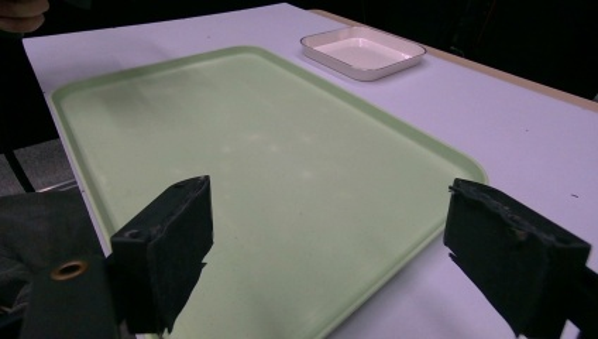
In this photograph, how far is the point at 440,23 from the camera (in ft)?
5.33

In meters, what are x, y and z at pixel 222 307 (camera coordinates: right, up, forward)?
(-0.043, -0.078, 0.172)

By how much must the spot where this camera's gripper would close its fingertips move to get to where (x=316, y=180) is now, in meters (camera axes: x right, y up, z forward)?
(0.006, -0.002, 0.140)

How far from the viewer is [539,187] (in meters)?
0.26

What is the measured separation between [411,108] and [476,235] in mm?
301

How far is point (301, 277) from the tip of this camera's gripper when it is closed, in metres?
0.10

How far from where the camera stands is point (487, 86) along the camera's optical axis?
0.41m

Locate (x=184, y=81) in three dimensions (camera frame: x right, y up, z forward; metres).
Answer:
(-0.143, 0.110, 0.382)

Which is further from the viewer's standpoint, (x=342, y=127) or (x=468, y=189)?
(x=342, y=127)

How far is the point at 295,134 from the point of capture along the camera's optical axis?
30.0 cm

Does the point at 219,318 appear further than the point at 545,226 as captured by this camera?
Yes

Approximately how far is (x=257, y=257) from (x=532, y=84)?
1.675 ft

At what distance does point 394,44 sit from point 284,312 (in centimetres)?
46.6

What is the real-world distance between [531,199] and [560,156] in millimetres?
88

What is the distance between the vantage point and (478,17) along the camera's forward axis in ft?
4.91

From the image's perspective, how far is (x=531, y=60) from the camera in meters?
1.36

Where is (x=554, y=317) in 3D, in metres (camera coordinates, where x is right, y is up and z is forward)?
(0.055, -0.032, 0.066)

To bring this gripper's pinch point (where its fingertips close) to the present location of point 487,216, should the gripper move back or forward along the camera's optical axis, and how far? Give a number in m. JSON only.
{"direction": "back", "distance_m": 0.033}

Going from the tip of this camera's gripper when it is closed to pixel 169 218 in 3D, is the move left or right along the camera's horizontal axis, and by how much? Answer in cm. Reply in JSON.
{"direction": "left", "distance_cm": 3.9}

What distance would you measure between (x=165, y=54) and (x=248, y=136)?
262 millimetres

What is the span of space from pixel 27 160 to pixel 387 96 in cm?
134.0

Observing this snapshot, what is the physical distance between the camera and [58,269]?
6.2 centimetres

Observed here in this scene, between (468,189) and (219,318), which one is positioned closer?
(468,189)

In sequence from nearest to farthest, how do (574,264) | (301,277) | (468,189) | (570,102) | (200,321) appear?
(574,264) → (468,189) → (200,321) → (301,277) → (570,102)

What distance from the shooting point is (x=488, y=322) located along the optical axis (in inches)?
6.80

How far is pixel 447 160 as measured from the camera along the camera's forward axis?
0.900ft

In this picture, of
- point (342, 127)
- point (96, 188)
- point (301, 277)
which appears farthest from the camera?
point (342, 127)
